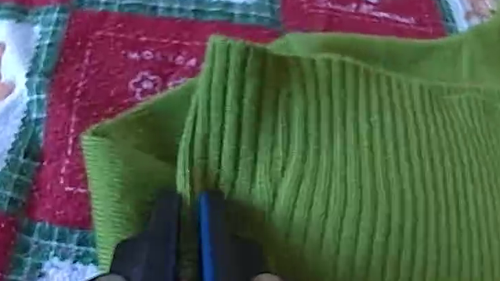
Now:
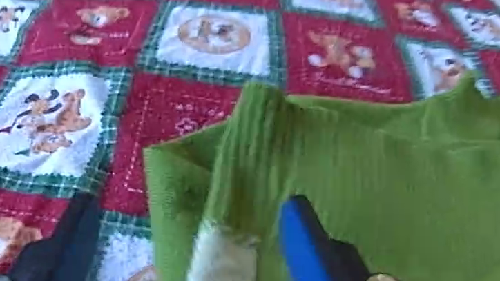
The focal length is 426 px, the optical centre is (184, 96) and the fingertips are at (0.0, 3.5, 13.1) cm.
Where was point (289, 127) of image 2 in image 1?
[281, 87]
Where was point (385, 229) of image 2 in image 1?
[432, 216]
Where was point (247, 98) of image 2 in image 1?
[216, 62]
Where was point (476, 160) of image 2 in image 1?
out of view
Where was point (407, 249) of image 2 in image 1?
[461, 241]
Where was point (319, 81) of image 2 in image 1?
[325, 9]
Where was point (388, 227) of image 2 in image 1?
[435, 213]
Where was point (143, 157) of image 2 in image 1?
[83, 140]
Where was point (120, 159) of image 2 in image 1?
[53, 142]
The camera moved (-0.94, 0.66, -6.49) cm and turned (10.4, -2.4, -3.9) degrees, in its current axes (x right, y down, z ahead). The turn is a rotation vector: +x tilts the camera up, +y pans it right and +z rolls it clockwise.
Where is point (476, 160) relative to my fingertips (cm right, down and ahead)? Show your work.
Match in image 1: out of view, so can't triangulate
Depth ≈ 19.0 cm
Right of the camera ≈ 15.9 cm
Down from the camera ≈ 3.5 cm
From the fingertips = (right, down, depth) - fingertips = (15.9, 3.5, 19.0) - (0.0, 3.5, 13.1) = (15.9, 0.0, 5.9) cm
Between the fingers? no
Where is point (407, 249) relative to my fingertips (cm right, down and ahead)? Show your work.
Match in image 1: (461, 241)
Lens distortion: too large to triangulate
Depth ≈ 14.7 cm
Right of the camera ≈ 9.0 cm
Down from the camera ≈ 6.2 cm
From the fingertips = (right, down, depth) - fingertips = (9.0, 6.2, 14.7) - (0.0, 3.5, 13.1) = (9.0, 2.7, 1.6) cm
Between the fingers? no
